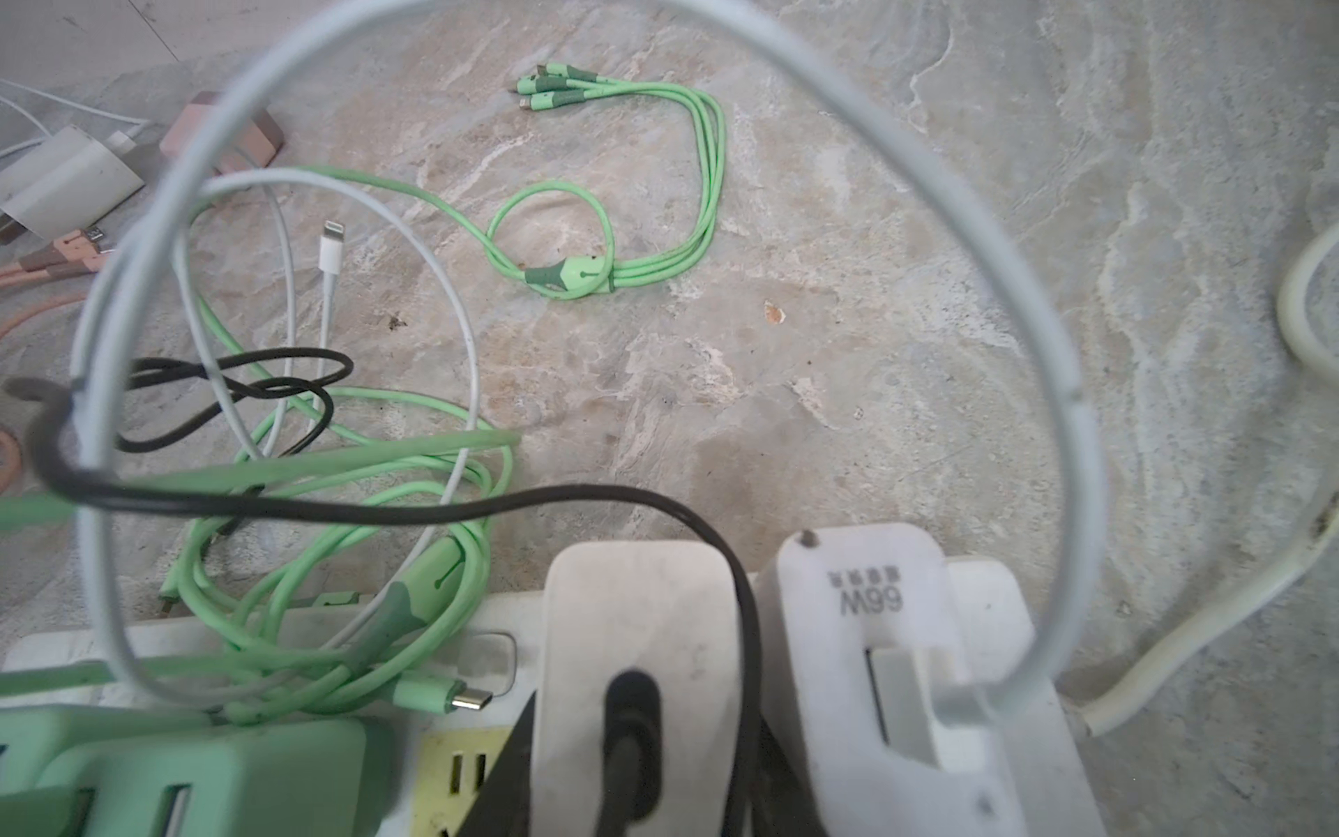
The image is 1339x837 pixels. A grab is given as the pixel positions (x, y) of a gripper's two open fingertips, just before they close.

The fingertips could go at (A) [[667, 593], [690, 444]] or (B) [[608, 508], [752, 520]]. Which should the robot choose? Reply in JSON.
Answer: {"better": "A", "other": "slips"}

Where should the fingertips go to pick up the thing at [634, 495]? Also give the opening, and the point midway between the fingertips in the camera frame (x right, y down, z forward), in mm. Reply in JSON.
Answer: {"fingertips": [[511, 478], [741, 528]], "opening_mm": 85, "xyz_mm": [-9, 18, 167]}

